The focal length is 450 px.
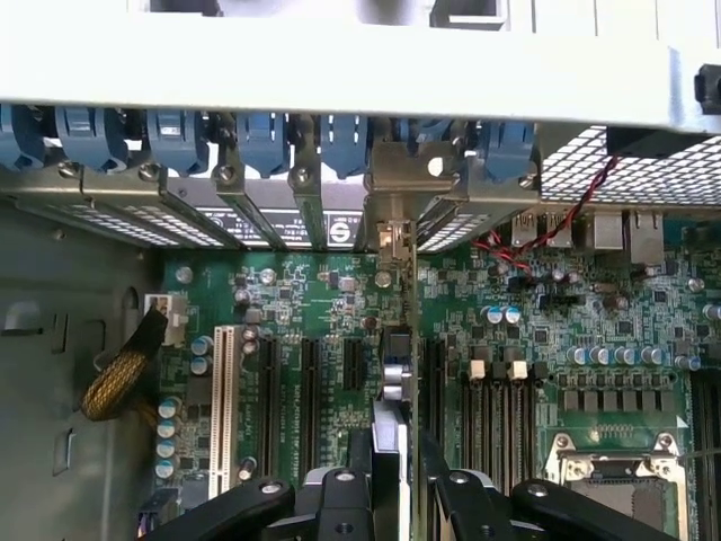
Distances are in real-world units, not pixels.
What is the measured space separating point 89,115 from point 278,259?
0.130 meters

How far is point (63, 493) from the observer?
15.5cm

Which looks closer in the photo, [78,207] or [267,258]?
[78,207]

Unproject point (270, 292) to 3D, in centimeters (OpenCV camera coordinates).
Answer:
(-4.5, 0.8, 22.4)

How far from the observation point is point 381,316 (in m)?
0.226

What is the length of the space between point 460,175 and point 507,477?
168 mm

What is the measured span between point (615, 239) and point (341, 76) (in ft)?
0.587

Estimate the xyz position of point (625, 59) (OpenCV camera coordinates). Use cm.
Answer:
(4.9, -4.0, 8.1)

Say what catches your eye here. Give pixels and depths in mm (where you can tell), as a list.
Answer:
- motherboard (304, 299): 224 mm
- gpu (395, 378)

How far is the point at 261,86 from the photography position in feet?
0.250

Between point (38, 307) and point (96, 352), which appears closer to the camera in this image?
point (38, 307)

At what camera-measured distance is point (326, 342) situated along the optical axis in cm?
22.3

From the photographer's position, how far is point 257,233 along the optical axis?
18.0 centimetres

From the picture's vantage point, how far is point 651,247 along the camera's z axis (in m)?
0.206

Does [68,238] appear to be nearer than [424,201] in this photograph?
No

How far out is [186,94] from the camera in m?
0.075

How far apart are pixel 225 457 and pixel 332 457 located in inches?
2.00

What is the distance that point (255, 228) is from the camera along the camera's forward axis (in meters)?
0.168
